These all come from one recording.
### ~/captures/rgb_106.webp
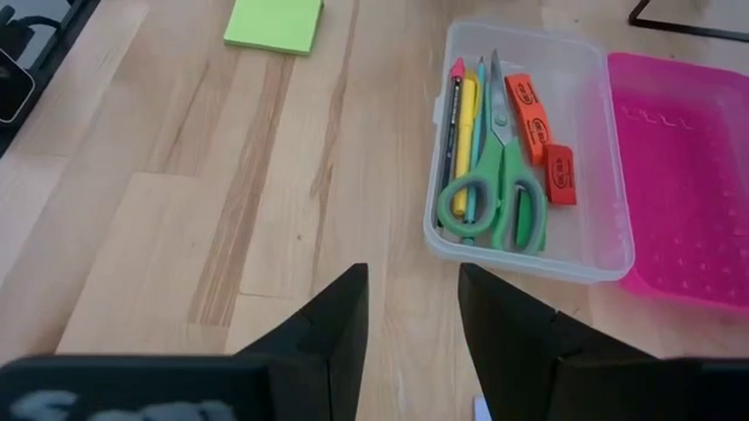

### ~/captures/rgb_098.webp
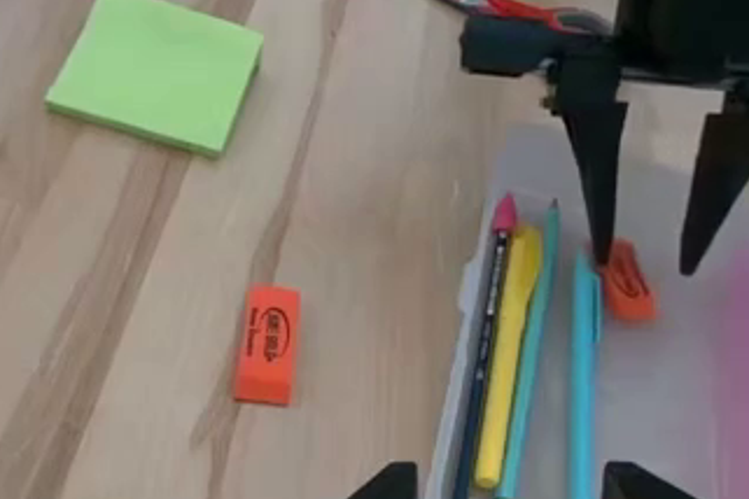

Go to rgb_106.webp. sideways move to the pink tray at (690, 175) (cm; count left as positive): -25.5
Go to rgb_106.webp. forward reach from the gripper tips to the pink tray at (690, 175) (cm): 21.1
